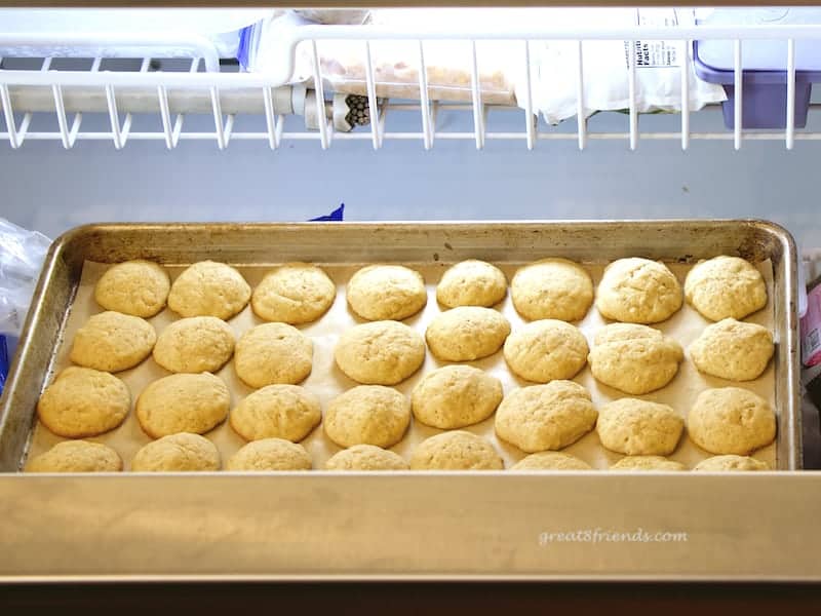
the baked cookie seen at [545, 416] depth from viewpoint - 87.0 cm
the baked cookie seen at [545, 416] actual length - 5.8 cm
